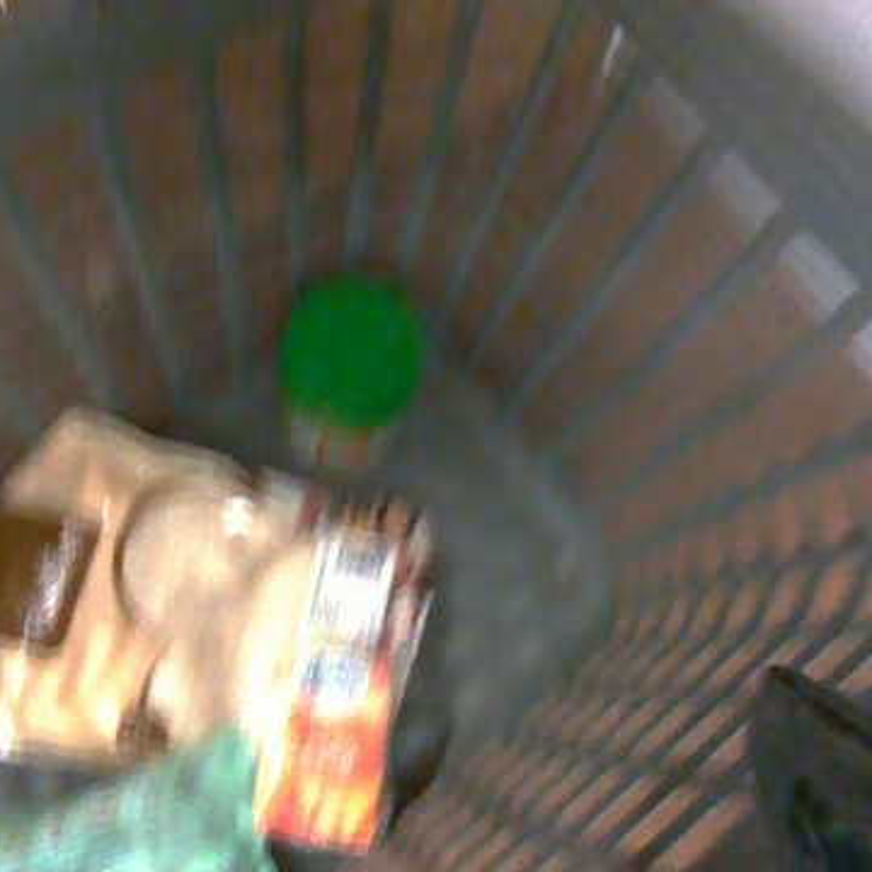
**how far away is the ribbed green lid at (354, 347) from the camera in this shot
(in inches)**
15in

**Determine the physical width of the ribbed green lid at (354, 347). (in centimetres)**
7cm

